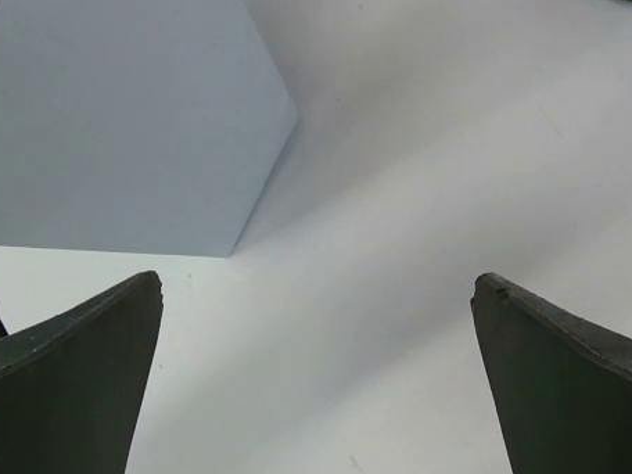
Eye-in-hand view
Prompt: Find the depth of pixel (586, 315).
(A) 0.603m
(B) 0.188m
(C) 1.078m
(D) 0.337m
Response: D

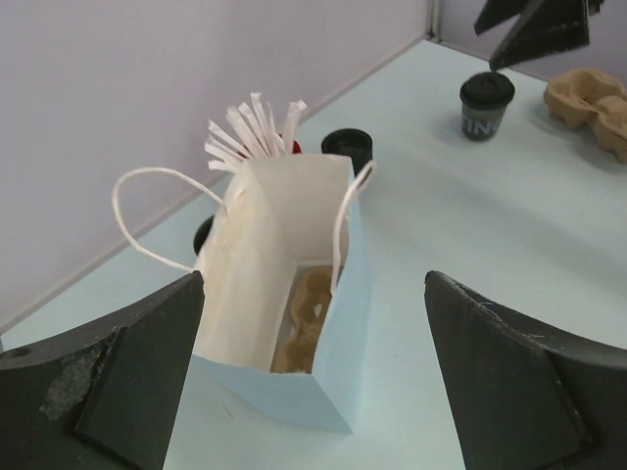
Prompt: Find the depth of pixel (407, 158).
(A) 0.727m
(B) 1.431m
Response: A

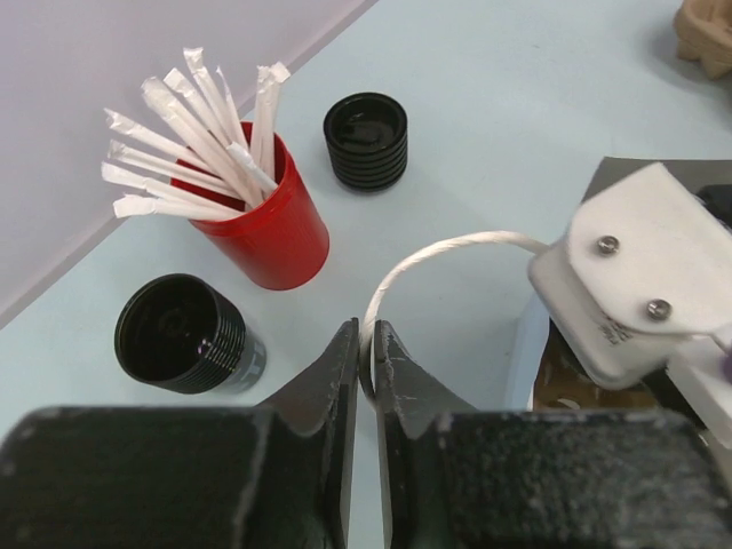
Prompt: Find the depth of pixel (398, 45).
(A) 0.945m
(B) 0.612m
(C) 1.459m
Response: B

